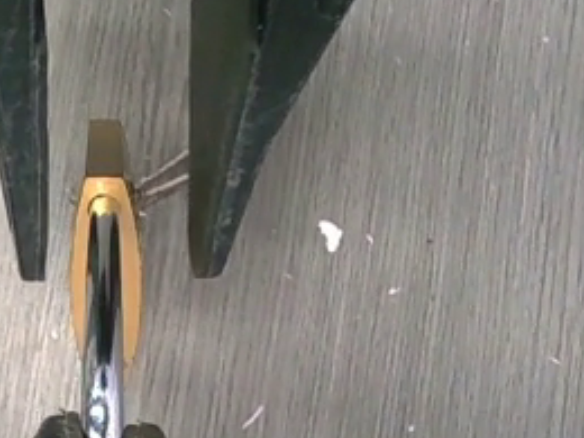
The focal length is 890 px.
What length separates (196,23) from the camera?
21.7cm

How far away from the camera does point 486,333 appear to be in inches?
11.84

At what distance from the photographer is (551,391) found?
0.984 ft

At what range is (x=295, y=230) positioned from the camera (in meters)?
0.30

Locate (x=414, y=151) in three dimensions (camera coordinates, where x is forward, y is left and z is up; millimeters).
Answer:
(309, -39, 21)

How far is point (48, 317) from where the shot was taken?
0.28 meters

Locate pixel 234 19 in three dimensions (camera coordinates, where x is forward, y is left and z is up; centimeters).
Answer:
(18.7, 1.2, 4.0)

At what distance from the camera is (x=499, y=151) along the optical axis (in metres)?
0.31

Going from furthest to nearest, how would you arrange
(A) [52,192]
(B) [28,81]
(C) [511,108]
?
(C) [511,108] → (A) [52,192] → (B) [28,81]

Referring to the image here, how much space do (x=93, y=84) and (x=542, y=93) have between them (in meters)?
0.15

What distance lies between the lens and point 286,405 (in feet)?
0.94

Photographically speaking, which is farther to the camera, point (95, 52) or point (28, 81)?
point (95, 52)

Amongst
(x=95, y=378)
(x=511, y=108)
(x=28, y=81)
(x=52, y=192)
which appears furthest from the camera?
(x=511, y=108)

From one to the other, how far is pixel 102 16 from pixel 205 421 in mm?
141

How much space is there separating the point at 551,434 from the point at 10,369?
6.94 inches

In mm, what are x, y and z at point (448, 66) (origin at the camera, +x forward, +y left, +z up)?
(317, -50, 49)

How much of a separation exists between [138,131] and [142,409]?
0.305 ft

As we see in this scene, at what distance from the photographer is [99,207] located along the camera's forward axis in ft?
0.62

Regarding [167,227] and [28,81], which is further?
[167,227]

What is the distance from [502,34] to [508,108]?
0.083 feet

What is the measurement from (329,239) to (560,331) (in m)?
0.08

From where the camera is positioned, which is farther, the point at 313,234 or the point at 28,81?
the point at 313,234

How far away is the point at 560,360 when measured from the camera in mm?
302
